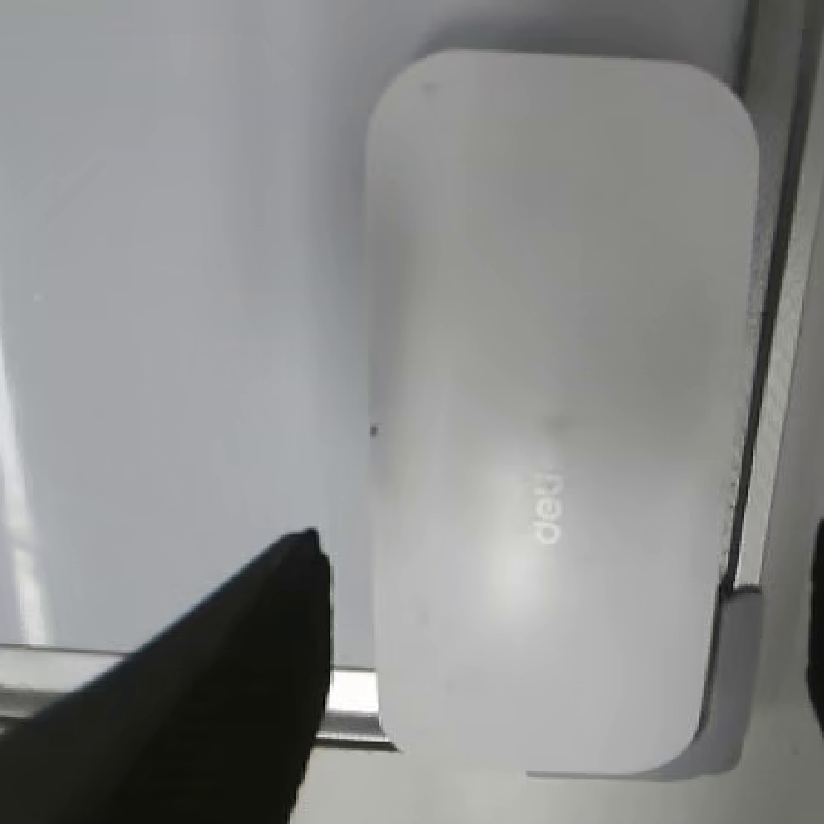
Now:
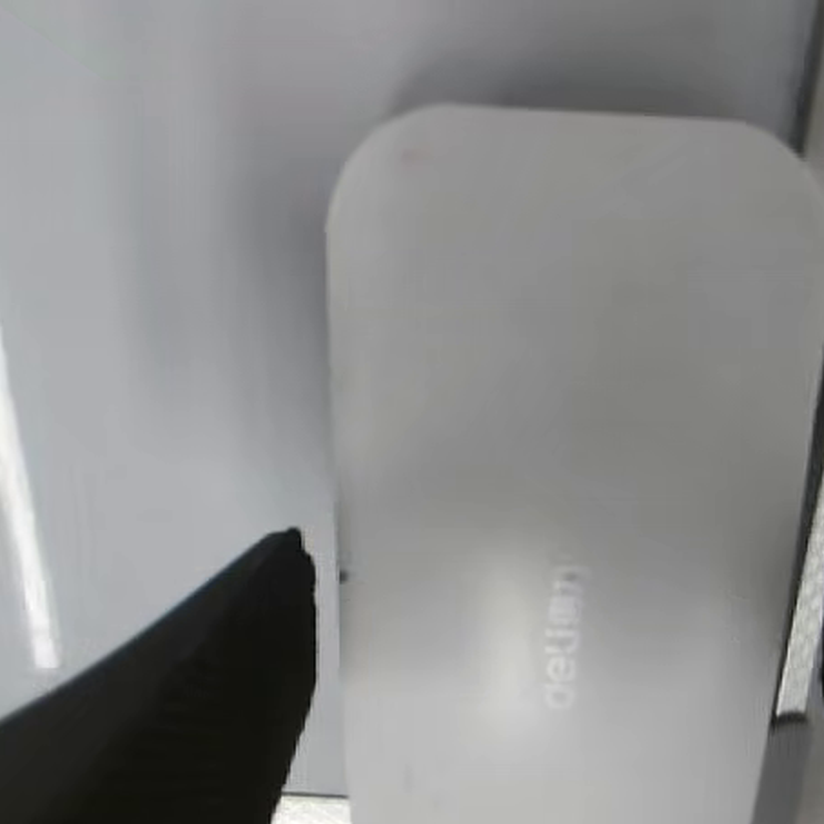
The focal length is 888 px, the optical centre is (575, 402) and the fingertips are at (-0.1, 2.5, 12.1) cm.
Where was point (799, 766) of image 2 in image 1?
[754, 635]
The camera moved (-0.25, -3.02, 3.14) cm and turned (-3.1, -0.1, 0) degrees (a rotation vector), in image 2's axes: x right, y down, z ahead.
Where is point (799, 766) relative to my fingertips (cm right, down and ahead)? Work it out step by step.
Match in image 1: (754, 635)
Lens distortion: small
Without the rotation = (754, 635) rotated by (3.1, 0.1, 0) degrees = (753, 584)
Parallax in y = 584 − 766 = -182 px
Pixels from centre = 584 − 402 = 182 px
Depth = (focal length × move down − pixels from centre × move ahead) ÷ parallax = (888 × (-3.02) − 182 × 3.14) ÷ (-182) = (-2681.76 − 571.48) ÷ (-182) = -3253.24 ÷ (-182) = 17.9 cm
Right of the camera = (x − centre x) × depth ÷ focal length = (799 − 575) × 17.9 ÷ 888 = 4.5 cm
Down from the camera = (y − centre y) × depth ÷ focal length = (766 − 402) × 17.9 ÷ 888 = 7.3 cm
Offset = (right, down, depth) − fingertips = (4.5, 7.3, 17.9) − (-0.1, 2.5, 12.1) = (4.6, 4.8, 5.8) cm
Between the fingers? no
